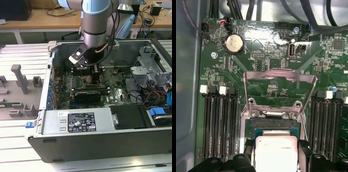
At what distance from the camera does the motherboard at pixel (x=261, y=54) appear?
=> About 7 inches
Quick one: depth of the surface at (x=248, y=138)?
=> About 7 inches
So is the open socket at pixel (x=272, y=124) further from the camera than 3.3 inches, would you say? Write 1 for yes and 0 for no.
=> 1
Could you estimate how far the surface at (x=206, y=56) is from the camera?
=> About 7 inches
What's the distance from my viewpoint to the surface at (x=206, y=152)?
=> About 7 inches
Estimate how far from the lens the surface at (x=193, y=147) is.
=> About 7 inches
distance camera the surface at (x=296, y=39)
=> About 7 inches
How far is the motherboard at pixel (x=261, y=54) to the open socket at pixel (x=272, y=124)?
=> About 3 inches
